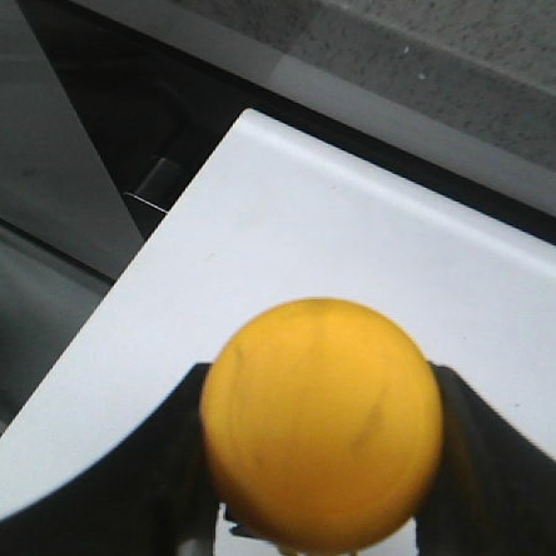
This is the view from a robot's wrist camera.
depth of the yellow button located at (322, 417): 3.8 in
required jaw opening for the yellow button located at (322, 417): 1.5 in
